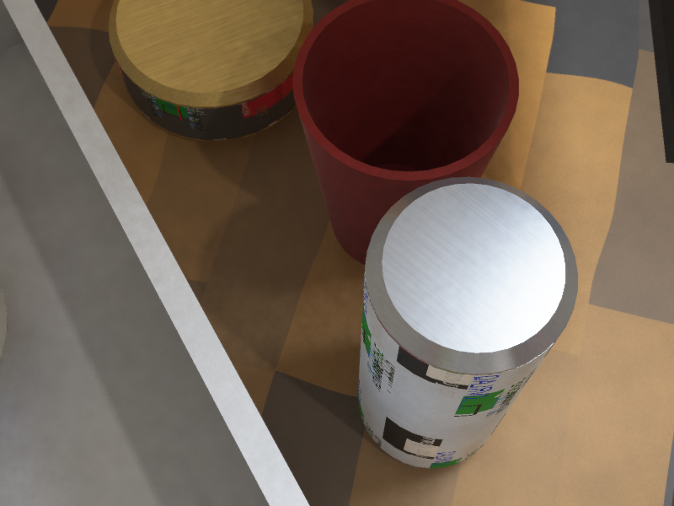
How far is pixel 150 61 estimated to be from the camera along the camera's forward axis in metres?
0.37

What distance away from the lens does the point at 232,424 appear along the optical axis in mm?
225

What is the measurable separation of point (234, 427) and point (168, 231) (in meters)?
0.17

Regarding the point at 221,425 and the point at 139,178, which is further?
the point at 139,178

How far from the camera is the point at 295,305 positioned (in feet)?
1.20

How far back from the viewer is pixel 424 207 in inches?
9.15

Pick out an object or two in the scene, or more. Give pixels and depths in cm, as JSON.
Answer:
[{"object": "cup", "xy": [399, 104], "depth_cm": 35.0}]

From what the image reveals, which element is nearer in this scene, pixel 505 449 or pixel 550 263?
pixel 550 263

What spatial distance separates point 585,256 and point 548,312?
15.9 centimetres

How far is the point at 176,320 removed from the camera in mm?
236

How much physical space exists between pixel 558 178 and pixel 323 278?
108 millimetres

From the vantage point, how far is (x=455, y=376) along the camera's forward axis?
0.22m

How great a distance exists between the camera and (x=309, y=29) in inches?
14.88

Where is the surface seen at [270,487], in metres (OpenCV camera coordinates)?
(-0.016, 0.056, 0.219)

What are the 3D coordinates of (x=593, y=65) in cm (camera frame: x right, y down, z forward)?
(11.4, -8.3, 40.8)

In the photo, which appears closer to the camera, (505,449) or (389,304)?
(389,304)

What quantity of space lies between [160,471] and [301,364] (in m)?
0.07

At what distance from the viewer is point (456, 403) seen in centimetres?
24.6
